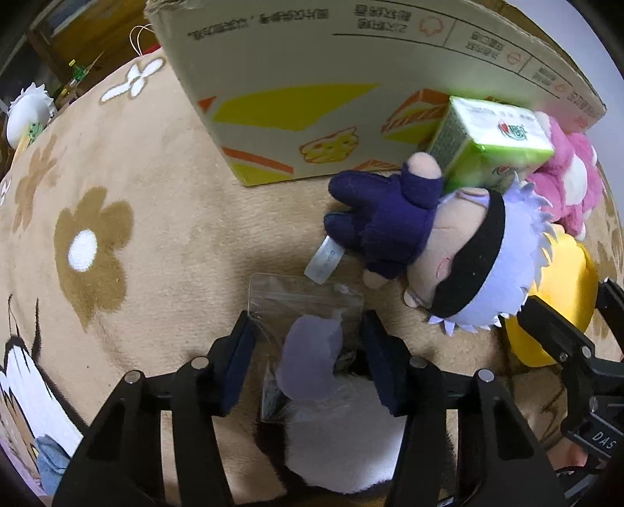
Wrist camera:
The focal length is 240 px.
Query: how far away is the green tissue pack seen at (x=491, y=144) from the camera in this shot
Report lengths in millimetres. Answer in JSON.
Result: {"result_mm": 59}
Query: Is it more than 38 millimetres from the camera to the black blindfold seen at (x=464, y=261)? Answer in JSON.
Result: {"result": true}
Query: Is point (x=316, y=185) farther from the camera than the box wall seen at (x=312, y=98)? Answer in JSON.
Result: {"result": true}
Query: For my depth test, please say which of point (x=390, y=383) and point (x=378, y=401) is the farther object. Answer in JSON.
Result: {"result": "point (x=378, y=401)"}
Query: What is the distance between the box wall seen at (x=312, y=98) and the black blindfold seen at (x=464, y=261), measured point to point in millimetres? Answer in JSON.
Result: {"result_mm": 80}
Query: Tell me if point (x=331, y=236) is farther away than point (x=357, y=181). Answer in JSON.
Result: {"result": true}
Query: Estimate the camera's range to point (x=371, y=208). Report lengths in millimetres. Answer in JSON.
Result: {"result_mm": 90}
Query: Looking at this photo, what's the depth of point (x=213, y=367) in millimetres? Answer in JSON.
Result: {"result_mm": 74}
